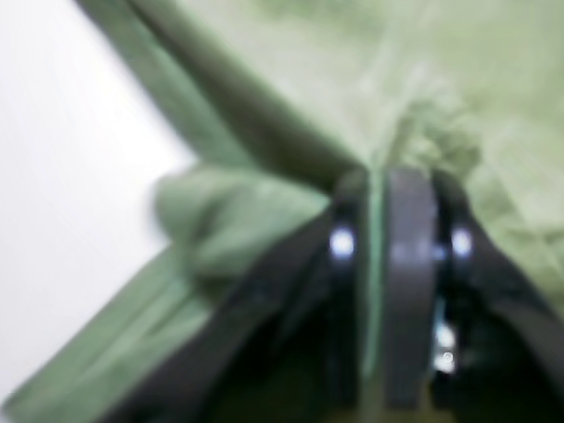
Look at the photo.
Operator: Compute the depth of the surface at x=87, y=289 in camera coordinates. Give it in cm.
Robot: It's about 18.0cm away.
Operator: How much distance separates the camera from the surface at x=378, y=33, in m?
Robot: About 0.170m from the camera.
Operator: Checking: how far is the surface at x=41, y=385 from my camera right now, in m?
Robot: It's 0.176m away.
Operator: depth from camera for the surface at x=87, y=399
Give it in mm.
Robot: About 164mm from the camera.
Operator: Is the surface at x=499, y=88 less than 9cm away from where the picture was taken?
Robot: No
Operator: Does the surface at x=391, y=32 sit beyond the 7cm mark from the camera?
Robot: Yes
